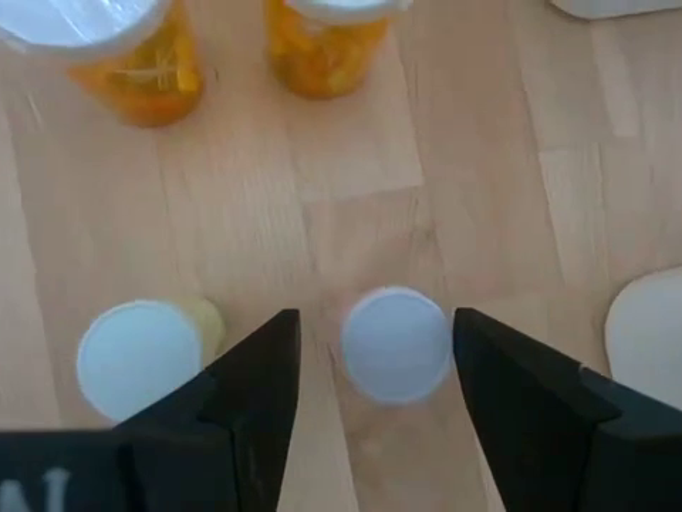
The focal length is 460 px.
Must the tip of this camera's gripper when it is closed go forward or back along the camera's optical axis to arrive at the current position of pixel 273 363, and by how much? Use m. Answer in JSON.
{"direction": "back", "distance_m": 0.032}

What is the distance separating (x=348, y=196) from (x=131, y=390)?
0.322 ft

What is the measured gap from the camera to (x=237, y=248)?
16.2 cm

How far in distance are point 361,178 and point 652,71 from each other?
5.06 inches

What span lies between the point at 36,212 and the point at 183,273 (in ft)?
0.17

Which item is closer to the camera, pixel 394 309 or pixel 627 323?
pixel 394 309

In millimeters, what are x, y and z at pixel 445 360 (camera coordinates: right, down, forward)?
(24, 24, 104)

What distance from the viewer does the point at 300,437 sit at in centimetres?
16.1

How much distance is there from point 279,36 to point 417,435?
142 mm

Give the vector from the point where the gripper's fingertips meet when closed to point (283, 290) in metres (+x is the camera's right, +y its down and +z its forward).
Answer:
(-0.031, -0.006, 0.054)

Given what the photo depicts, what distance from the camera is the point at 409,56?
0.17 metres

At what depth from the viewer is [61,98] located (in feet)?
0.52

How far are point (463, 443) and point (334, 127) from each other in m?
0.12

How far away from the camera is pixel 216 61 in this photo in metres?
0.17

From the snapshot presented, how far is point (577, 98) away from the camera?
0.18 m

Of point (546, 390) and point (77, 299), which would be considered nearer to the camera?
point (546, 390)

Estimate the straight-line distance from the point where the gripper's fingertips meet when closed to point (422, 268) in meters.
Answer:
0.07

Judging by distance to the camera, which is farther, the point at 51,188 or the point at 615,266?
the point at 615,266

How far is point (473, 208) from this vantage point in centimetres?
17.3

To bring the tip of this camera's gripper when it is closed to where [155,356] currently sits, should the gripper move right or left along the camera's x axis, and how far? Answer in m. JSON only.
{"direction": "left", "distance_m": 0.051}

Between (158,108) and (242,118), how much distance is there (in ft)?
0.09

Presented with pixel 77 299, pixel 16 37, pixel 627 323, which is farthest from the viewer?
pixel 627 323

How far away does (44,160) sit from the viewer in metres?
0.16

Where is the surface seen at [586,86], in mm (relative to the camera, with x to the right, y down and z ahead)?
(97, -67, 181)

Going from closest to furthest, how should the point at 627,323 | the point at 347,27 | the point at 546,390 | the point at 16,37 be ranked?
1. the point at 546,390
2. the point at 16,37
3. the point at 347,27
4. the point at 627,323

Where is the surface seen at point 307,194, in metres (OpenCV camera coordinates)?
(-0.012, -0.022, 0.166)

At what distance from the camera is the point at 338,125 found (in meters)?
0.17
